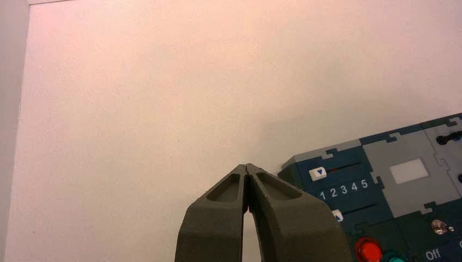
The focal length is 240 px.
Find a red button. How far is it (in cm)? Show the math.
Location: (368, 248)
Edges: (355, 249), (381, 249)
Size in the image = 381 - 355 = 26 px
True size: about 2.9 cm
Depth = focal length * true size / size in the image = 240 * 2.9 / 26 = 26.8 cm
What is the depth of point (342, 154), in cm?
32.1
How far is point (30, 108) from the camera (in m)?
0.419
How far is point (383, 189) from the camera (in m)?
0.308
